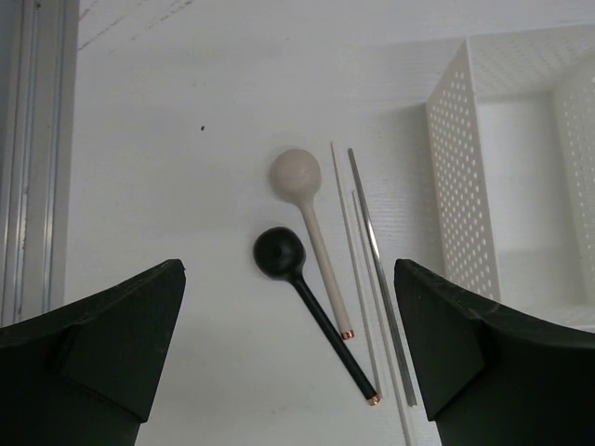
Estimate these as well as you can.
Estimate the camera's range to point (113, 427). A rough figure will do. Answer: around 9 cm
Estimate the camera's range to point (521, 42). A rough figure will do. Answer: around 26 cm
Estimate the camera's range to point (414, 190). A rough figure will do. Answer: around 33 cm
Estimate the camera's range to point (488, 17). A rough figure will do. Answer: around 35 cm
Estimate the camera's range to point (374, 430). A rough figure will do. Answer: around 31 cm
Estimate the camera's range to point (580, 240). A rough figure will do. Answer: around 32 cm
